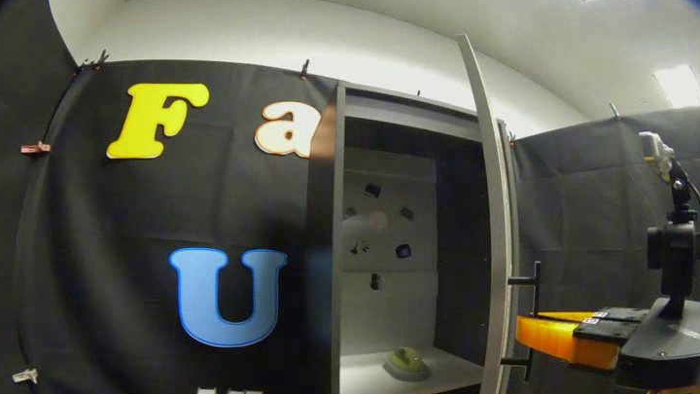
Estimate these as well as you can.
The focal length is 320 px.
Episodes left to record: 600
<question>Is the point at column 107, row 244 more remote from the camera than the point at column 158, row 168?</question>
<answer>Nope</answer>
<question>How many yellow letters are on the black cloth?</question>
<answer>There is one yellow letter.</answer>
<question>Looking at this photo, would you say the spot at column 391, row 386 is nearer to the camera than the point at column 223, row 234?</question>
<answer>Yep</answer>
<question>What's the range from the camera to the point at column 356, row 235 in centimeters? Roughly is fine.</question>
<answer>81</answer>
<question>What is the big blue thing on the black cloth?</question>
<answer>A letter U.</answer>
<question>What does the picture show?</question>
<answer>An open cabinet with a green object inside stands beside black cloth decorated with large colorful letters, with part of a robot gripper at the right.</answer>
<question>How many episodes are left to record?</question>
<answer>600 episodes.</answer>
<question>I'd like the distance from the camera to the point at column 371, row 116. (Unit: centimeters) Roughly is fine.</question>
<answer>61</answer>
